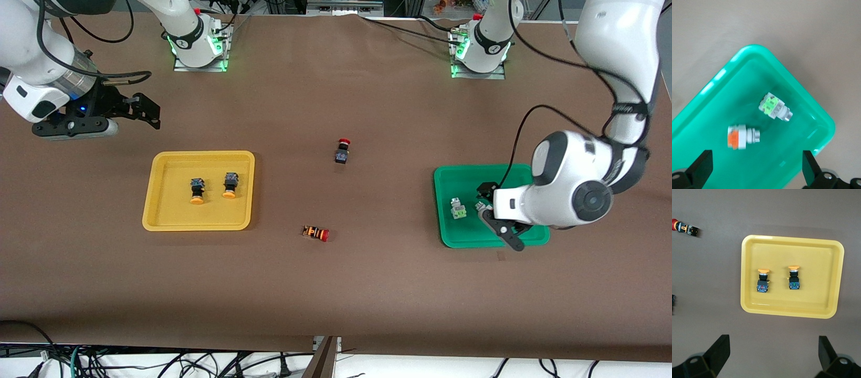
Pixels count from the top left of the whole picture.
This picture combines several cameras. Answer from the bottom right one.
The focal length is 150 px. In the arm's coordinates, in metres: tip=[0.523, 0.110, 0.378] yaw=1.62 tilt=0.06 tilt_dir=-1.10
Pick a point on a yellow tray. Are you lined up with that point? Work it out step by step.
Yellow tray: pixel (832, 279)
Spot straight below the gripper: (787, 285)
Gap right in the image ≈ 0.157 m
Gap up in the image ≈ 0.021 m
Image right, in the arm's axes = (cos(yaw), sin(yaw)) = (cos(1.62), sin(1.62)) = (-0.049, 0.999)
Image up, in the arm's axes = (-sin(yaw), cos(yaw)) = (-0.999, -0.049)
Move = gap right × image right + gap up × image up = 0.157 × (-0.049, 0.999) + 0.021 × (-0.999, -0.049) = (-0.029, 0.156) m
New position = tip + move = (0.523, 0.110) + (-0.029, 0.156) = (0.494, 0.266) m
Length of the move = √((-0.029)² + 0.156²) = 0.159 m
Lined up (within 0.02 m)? 0.159 ≥ 0.02, so no
